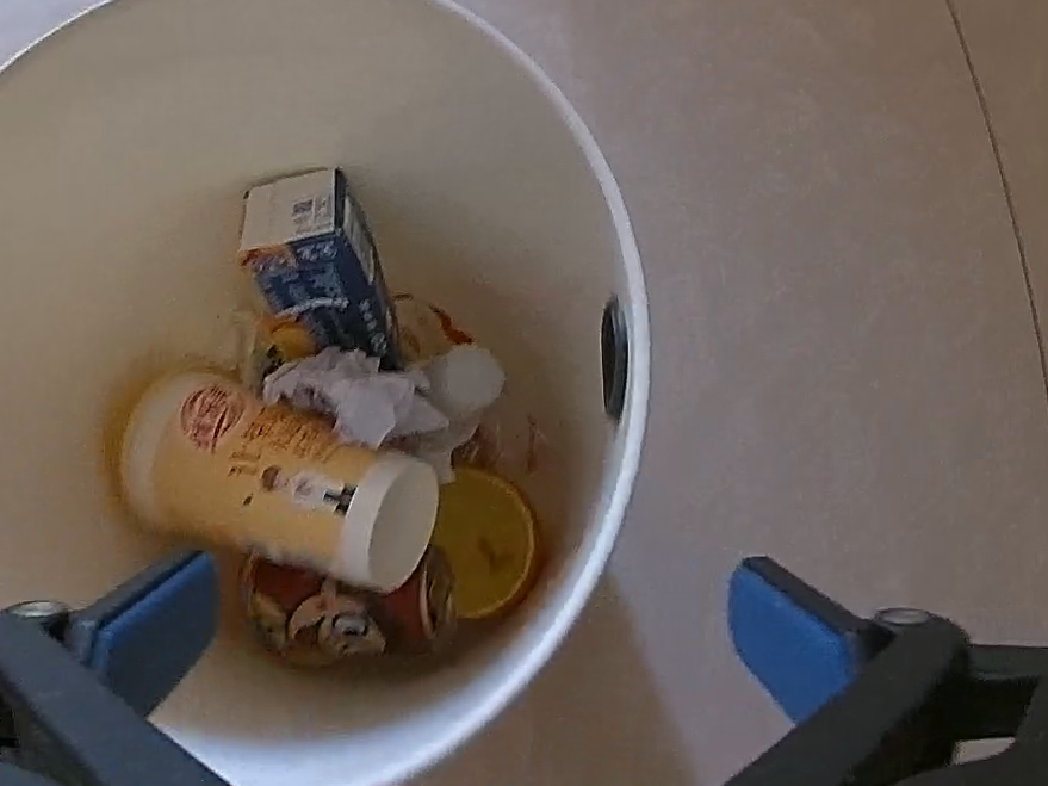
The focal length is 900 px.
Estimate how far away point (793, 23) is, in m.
0.549
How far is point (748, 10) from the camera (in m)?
0.553
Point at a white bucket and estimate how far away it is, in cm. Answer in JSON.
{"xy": [60, 243], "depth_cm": 29.9}
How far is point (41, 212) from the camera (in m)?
0.283
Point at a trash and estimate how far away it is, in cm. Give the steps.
Location: (218, 464)
Opposite edges: (257, 552), (296, 410)
Apparent size = sqrt((296 - 257)**2 + (552 - 410)**2) = 147 px
True size ~ 6.1 cm
Depth = focal length * true size / apparent size = 900 * 6.1 / 147 = 37.3 cm
